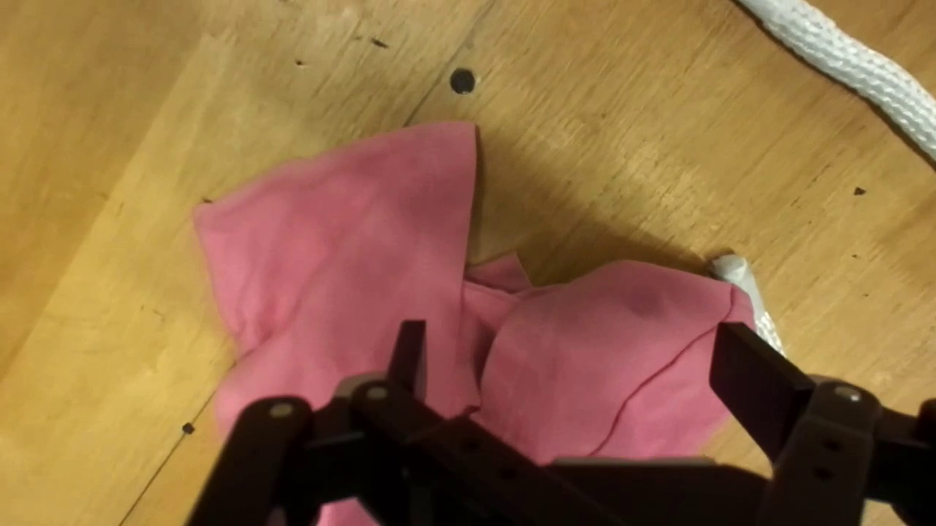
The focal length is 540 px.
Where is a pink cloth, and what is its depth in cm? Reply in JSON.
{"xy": [576, 359], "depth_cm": 19.5}
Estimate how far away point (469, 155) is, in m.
0.208
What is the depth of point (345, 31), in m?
0.199
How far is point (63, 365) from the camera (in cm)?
24.0
